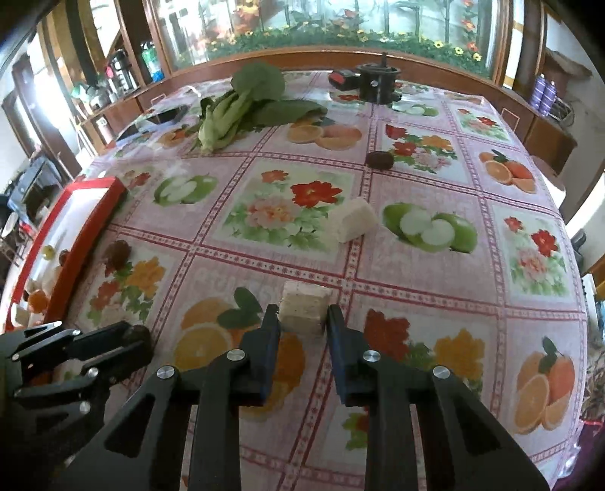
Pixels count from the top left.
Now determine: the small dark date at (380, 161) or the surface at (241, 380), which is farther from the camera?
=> the small dark date at (380, 161)
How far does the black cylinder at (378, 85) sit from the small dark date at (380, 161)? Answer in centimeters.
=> approx. 18.5 cm
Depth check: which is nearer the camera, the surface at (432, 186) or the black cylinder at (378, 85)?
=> the surface at (432, 186)
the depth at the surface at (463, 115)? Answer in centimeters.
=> approx. 26.1 cm
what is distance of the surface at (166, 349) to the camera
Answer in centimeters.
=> approx. 13.3 cm
